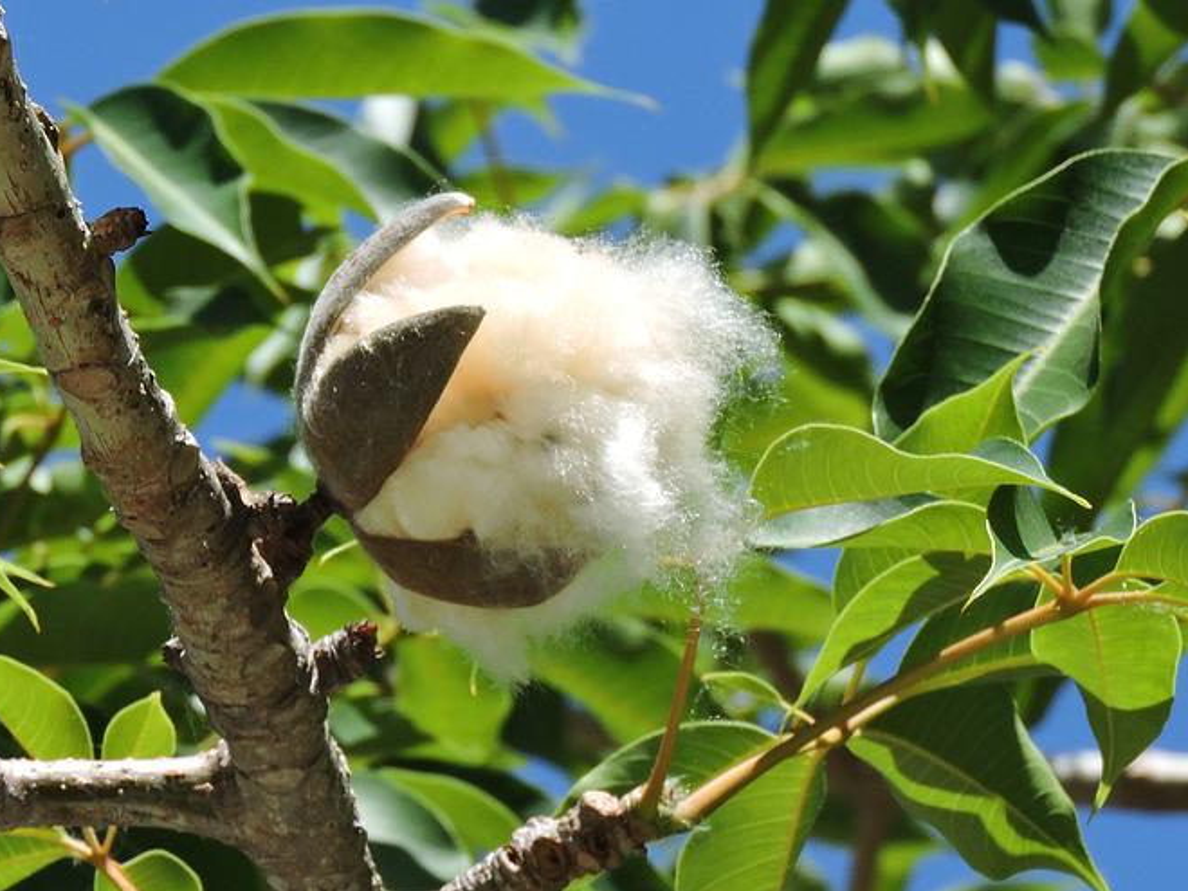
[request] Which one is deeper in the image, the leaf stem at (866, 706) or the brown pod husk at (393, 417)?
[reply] That's the leaf stem.
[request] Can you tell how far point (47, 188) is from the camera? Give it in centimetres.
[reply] The depth is 64.0 cm.
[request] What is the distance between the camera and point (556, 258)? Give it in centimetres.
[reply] Looks like 70.6 cm.
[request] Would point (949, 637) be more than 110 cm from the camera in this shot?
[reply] No
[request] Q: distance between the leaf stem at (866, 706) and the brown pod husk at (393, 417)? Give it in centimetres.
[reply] About 16.2 cm, straight-line.
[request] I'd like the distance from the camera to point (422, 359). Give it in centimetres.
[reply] I'd say 67.0 cm.
